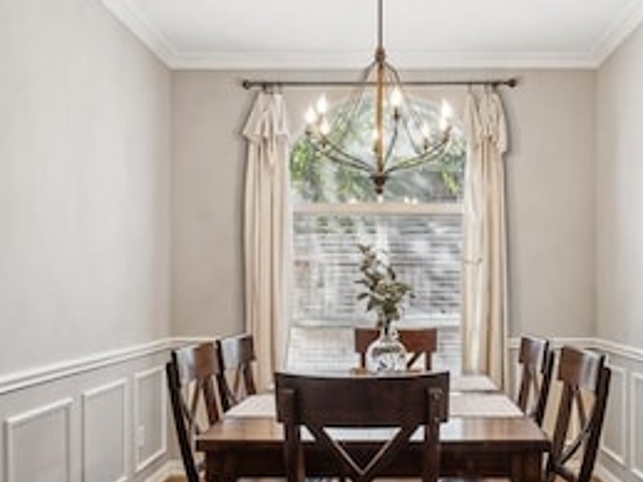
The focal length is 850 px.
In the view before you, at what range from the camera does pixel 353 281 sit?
5.55 metres

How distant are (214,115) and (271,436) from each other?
343 centimetres

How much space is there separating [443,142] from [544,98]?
78.4 inches

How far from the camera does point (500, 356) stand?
17.3 ft

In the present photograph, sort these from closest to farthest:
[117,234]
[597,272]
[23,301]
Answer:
1. [23,301]
2. [117,234]
3. [597,272]

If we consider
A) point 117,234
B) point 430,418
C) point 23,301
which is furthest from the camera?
point 117,234

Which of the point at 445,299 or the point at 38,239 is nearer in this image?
the point at 38,239

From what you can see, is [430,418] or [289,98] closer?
[430,418]

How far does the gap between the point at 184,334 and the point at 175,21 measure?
6.30 ft

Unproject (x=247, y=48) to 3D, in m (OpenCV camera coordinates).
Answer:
(-0.45, -1.18, 5.43)

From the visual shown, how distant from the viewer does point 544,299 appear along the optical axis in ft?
17.7

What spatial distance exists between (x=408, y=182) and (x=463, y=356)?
3.96 feet

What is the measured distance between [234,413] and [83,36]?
2.06 metres

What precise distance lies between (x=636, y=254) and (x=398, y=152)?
1724 millimetres

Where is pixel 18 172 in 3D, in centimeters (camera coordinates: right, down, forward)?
(-114, -25, 333)

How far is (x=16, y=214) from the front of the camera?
329cm

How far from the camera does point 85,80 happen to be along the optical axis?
4104 mm

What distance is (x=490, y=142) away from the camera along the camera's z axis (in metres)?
5.37

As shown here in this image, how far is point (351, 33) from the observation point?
508cm

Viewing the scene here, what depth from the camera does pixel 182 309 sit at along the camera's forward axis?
18.1 feet

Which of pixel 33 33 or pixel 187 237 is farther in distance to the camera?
pixel 187 237

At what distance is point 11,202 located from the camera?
128 inches

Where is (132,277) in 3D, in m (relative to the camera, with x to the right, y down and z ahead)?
(-1.02, 0.21, 4.74)
